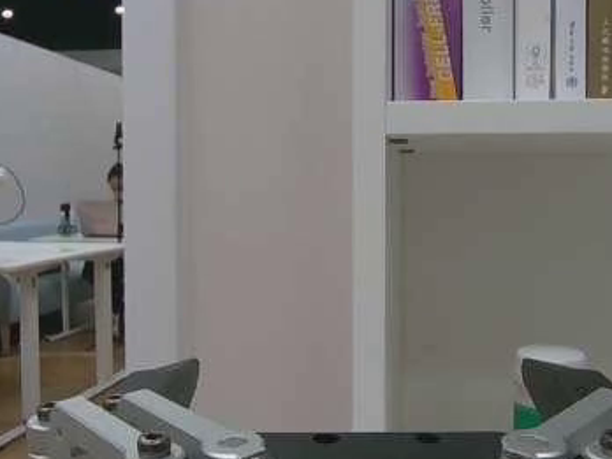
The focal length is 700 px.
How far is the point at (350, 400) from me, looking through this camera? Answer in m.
0.637 metres.
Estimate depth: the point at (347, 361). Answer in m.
0.636 metres.
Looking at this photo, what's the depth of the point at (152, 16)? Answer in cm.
63.3 centimetres.
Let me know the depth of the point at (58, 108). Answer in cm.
552.8 centimetres.
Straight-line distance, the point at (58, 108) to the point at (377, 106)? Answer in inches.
220.6 inches.
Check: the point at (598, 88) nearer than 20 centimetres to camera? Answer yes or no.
No.
